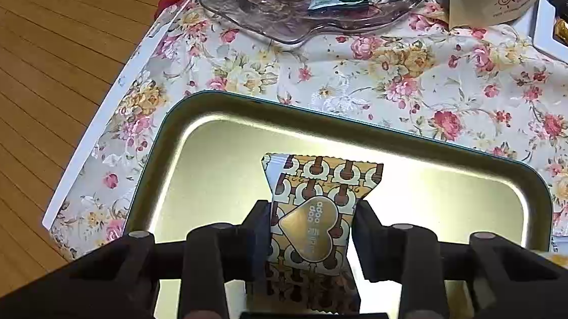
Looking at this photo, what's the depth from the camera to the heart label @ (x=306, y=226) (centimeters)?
13.4
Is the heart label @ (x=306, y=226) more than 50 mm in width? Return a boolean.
false
